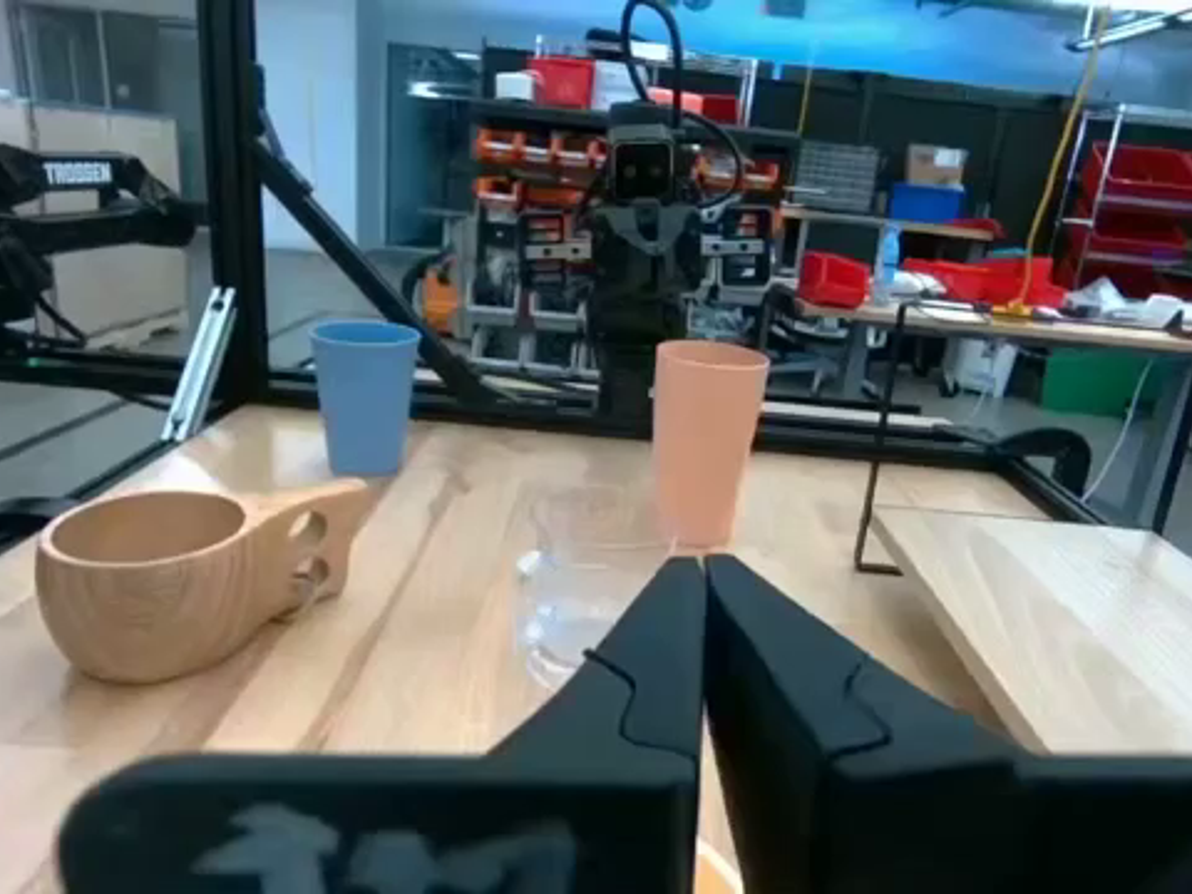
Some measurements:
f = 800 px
When rendering a z-buffer whose values increase with distance from the camera, which has the smaller value, the blue cup @ x=363, y=348 or the tan mug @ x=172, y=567?
the tan mug
After mirroring the image horizontally, which of the two has the larger x coordinate, the orange cup @ x=706, y=371 or the tan mug?
the tan mug
Sweeping a vertical line from the image's left edge toward its right, would it reach the orange cup @ x=706, y=371 before the tan mug?
no
Suppose the gripper picks items starting from the bottom of the frame and working up. Which of the orange cup @ x=706, y=371 or the tan mug does it pick second?
the orange cup
Would the orange cup @ x=706, y=371 take up more of the picture if it were relocated to the tan mug's position?
yes
